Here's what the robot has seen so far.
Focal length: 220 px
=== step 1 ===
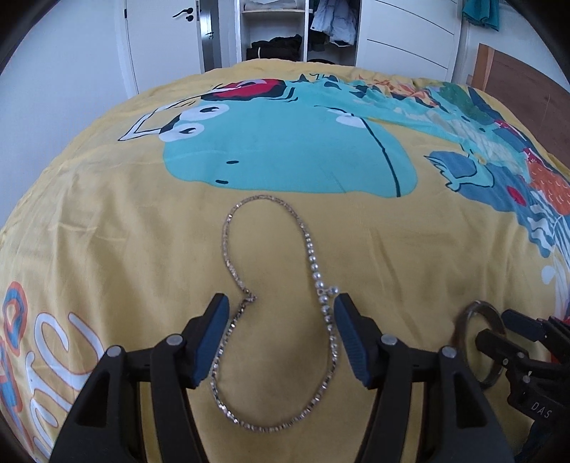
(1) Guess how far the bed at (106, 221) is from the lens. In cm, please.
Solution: I'd say 16 cm.
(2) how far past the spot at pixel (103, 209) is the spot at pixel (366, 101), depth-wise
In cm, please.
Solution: About 21 cm.
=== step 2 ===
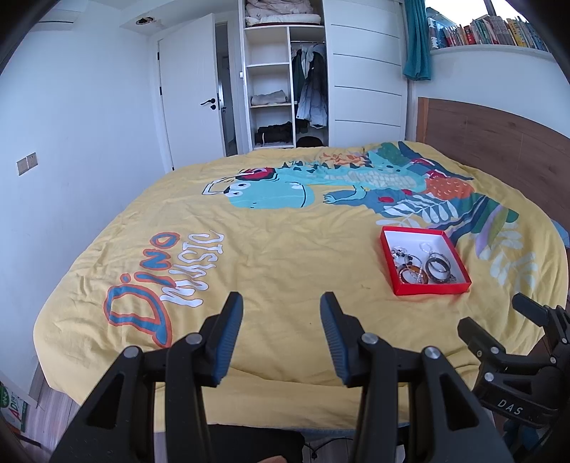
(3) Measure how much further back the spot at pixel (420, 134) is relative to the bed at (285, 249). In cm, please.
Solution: I'd say 80 cm.
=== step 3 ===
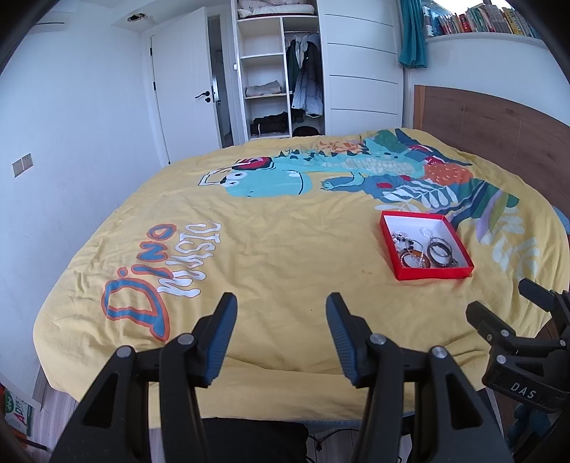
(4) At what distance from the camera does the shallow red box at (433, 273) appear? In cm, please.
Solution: Somewhere near 37 cm.
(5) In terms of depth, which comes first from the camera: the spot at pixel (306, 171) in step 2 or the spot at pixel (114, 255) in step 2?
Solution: The spot at pixel (114, 255) in step 2 is closest.
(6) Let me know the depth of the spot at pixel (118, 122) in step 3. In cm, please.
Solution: Roughly 138 cm.
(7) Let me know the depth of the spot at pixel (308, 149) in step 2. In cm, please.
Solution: I'd estimate 136 cm.
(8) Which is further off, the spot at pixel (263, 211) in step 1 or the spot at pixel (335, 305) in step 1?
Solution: That would be the spot at pixel (263, 211) in step 1.
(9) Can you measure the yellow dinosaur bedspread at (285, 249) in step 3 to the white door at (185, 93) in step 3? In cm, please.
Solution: Somewhere around 209 cm.
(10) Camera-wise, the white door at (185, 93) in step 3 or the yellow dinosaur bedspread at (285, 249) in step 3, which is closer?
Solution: It's the yellow dinosaur bedspread.
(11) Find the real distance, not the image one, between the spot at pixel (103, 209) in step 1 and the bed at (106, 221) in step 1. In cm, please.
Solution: 2 cm or so.
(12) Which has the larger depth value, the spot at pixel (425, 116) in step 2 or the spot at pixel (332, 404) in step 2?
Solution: The spot at pixel (425, 116) in step 2 is further away.
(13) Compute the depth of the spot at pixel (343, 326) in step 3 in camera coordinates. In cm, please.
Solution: Maybe 9 cm.
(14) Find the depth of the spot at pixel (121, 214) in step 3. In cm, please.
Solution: The camera is 75 cm from the spot at pixel (121, 214) in step 3.
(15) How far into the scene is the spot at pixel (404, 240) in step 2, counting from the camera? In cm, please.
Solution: The depth is 54 cm.
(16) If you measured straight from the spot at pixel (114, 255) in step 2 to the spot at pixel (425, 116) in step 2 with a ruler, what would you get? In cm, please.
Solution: Looks like 203 cm.
